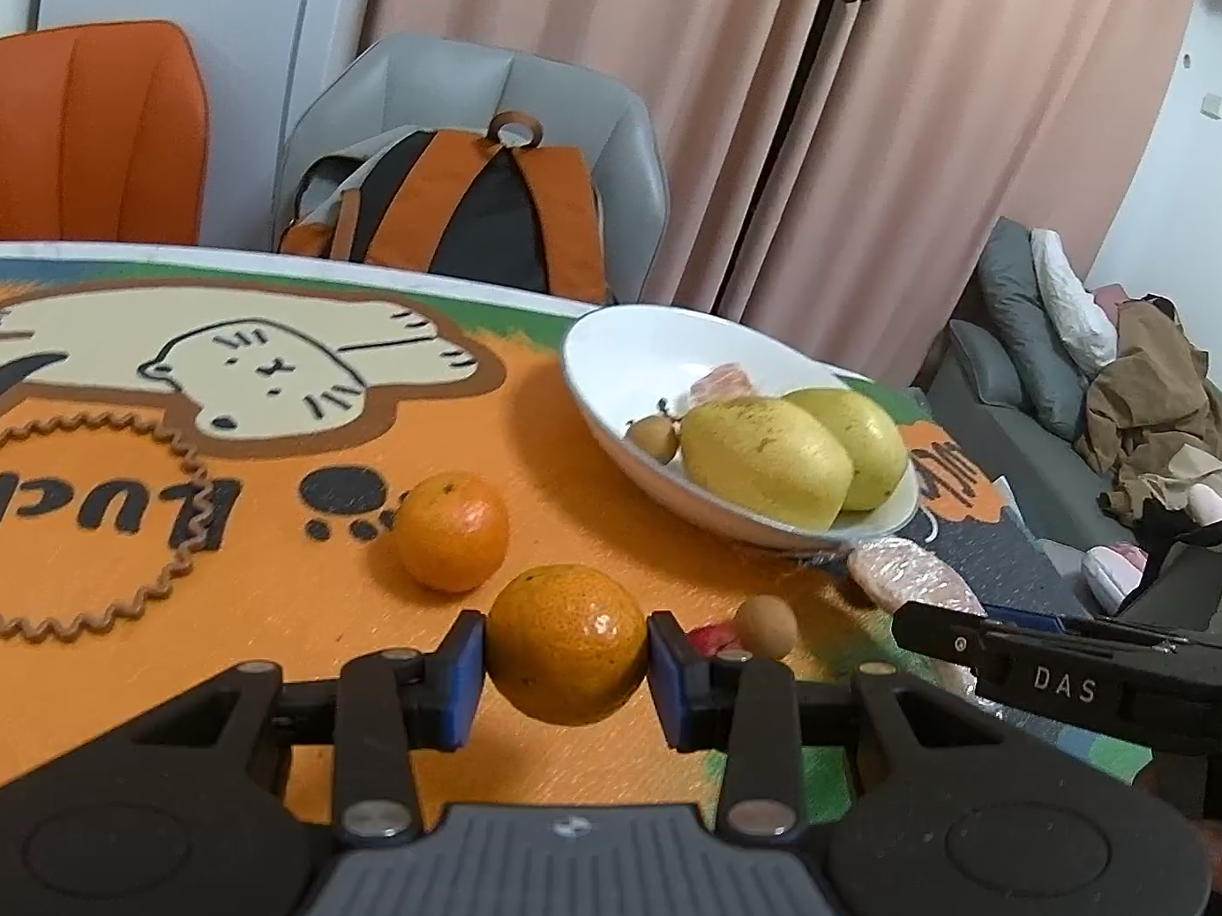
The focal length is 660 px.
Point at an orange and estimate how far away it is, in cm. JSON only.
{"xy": [566, 646], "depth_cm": 12.9}
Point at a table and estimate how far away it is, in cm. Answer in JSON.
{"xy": [91, 713], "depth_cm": 14.9}
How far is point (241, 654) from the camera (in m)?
0.186
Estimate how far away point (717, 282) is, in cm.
158.8
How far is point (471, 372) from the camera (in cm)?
35.8
